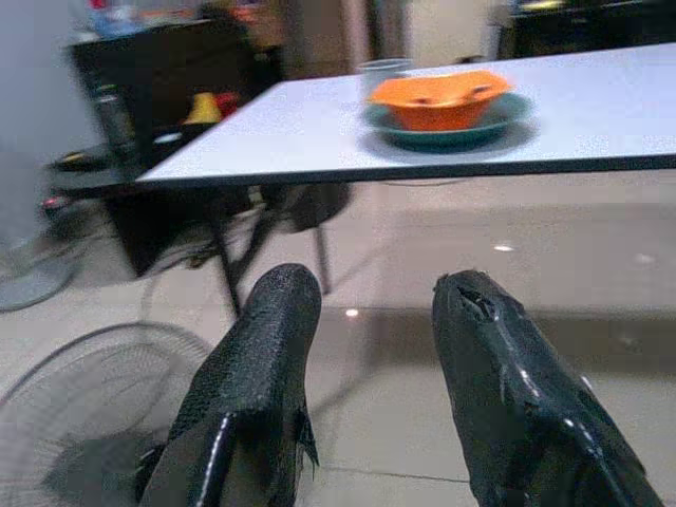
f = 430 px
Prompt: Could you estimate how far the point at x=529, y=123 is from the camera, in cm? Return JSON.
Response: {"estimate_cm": 60.7}

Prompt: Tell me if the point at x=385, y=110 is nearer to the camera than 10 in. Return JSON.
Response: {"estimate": false}

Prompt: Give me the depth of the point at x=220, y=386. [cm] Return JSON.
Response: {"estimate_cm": 6.1}

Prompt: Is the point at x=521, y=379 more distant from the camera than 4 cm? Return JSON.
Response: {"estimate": true}

